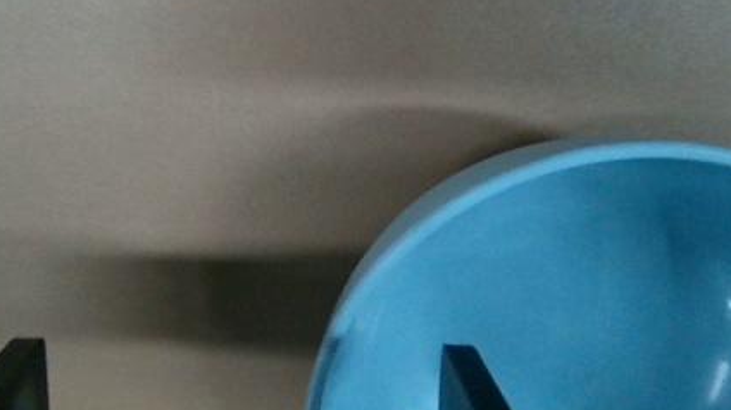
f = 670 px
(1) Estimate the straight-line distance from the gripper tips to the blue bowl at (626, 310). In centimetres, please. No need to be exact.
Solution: 11
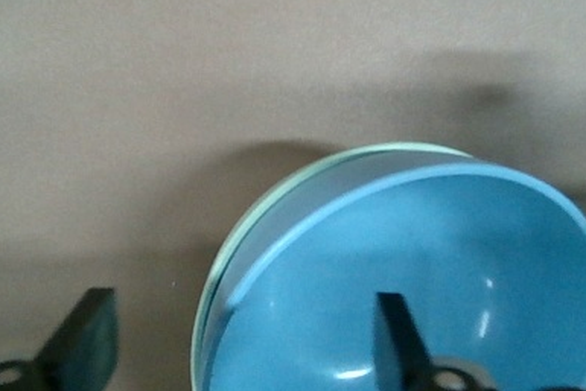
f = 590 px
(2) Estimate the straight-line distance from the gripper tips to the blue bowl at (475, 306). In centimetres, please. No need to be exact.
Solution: 10
